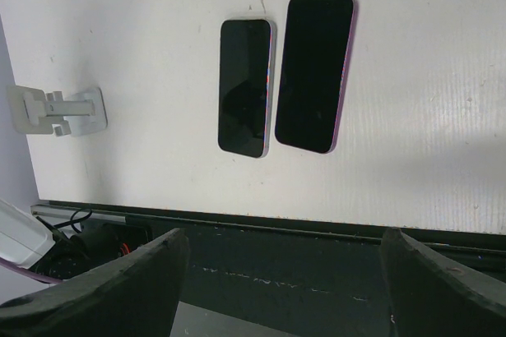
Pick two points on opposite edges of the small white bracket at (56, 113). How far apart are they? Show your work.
Real span ≈ 6.5 cm
Edge pixels: (56, 135), (57, 91)
Span in the image = √((57 - 56)² + (135 - 91)²) = 44 px
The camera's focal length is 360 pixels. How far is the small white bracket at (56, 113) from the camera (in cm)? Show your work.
Distance = focal length · real span / span in the image = 360 · 6.5 / 44 = 53.2 cm
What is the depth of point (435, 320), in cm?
9.5
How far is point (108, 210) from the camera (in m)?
0.609
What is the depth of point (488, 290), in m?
0.081
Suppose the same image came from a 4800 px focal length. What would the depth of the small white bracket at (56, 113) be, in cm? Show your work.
Distance = focal length · real span / span in the image = 4800 · 6.5 / 44 = 709.1 cm
